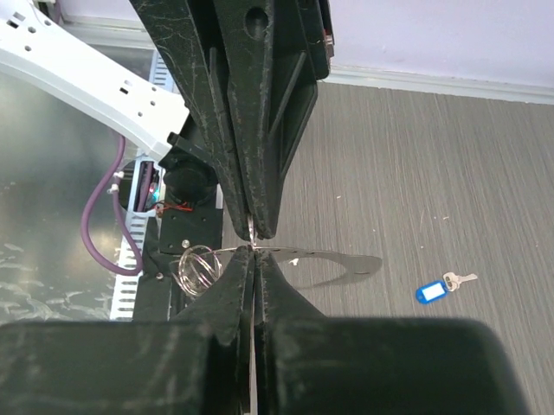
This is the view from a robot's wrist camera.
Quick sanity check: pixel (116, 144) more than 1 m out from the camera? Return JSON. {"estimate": false}
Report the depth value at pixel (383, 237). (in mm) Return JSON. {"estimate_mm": 541}
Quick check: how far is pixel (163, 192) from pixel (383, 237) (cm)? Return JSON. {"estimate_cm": 31.7}
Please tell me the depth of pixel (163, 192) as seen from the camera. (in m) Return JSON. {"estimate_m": 0.513}
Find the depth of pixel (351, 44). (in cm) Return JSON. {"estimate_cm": 68.5}
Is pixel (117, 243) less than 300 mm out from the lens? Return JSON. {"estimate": false}
